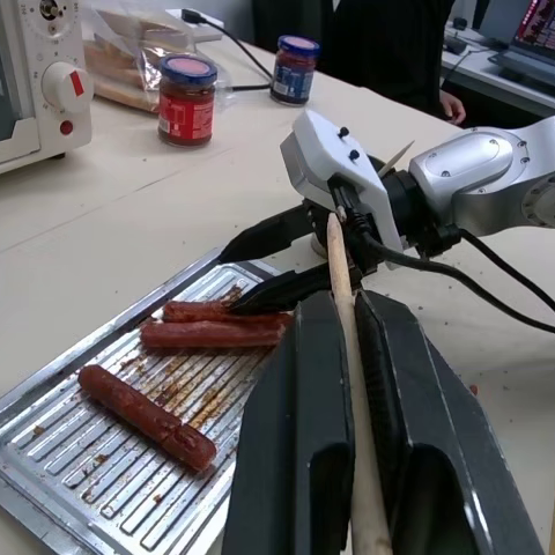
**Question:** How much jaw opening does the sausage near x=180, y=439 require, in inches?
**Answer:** about 0.6 inches

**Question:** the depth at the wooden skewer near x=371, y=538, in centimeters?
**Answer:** about 6.3 centimeters

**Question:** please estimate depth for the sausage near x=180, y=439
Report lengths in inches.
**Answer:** about 9.2 inches

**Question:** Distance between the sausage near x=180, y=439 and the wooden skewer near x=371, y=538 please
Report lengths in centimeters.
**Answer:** about 19.2 centimeters

